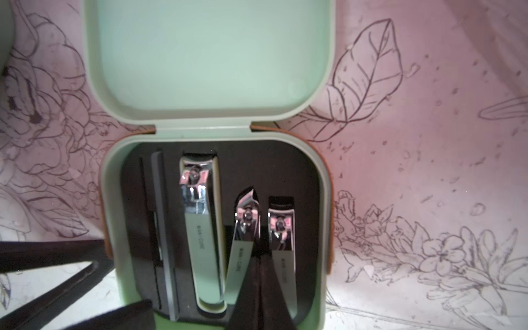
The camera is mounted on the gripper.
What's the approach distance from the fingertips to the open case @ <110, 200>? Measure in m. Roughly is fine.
0.01 m
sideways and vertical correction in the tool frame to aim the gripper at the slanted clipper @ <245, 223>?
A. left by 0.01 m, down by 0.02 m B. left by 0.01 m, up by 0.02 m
B.
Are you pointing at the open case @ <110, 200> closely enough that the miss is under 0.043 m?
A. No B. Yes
A.
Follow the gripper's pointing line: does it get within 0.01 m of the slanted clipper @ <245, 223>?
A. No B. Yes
A.
